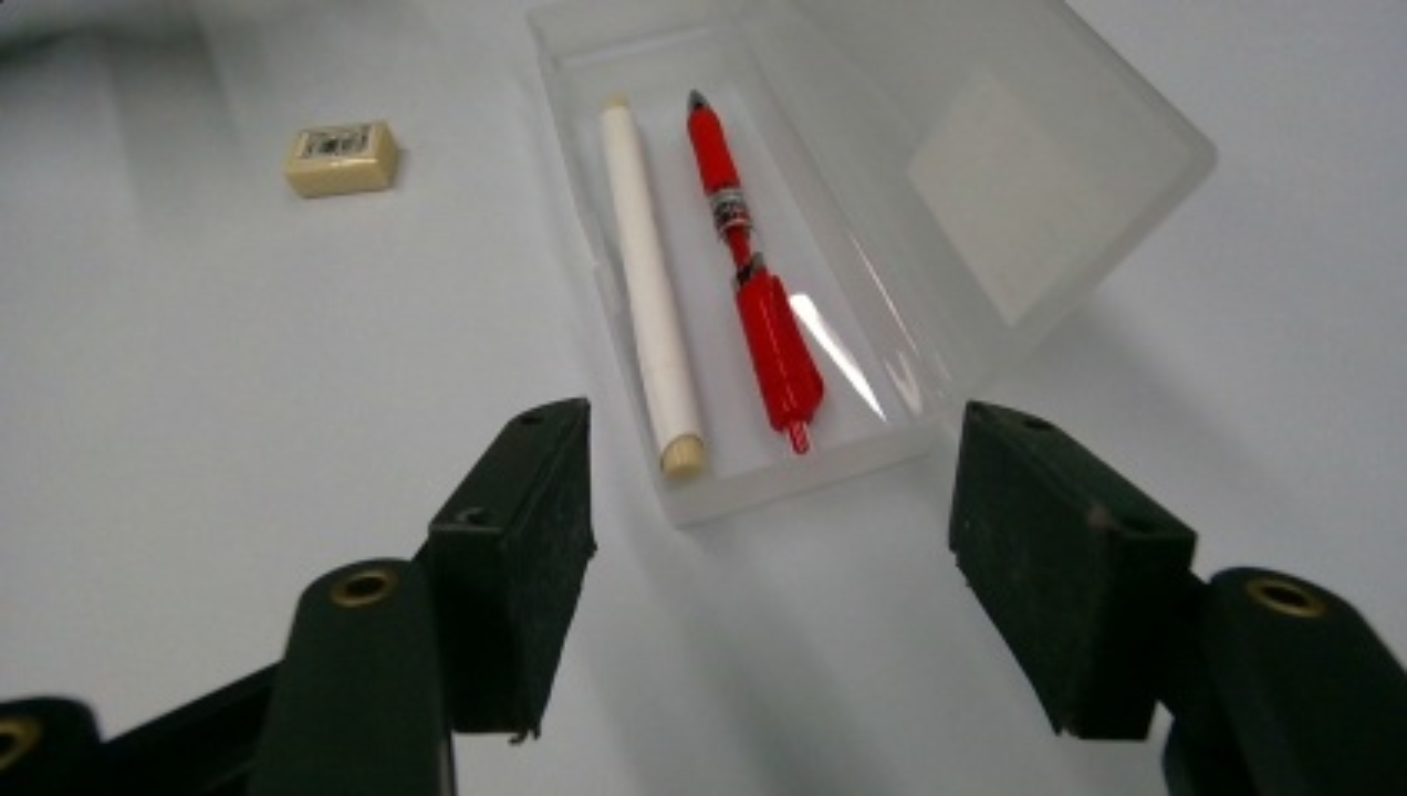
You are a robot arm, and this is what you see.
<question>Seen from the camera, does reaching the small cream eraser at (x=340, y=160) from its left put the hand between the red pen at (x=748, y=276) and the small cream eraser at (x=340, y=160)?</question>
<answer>no</answer>
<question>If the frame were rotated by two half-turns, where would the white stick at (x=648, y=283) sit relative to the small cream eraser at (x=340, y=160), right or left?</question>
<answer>right</answer>
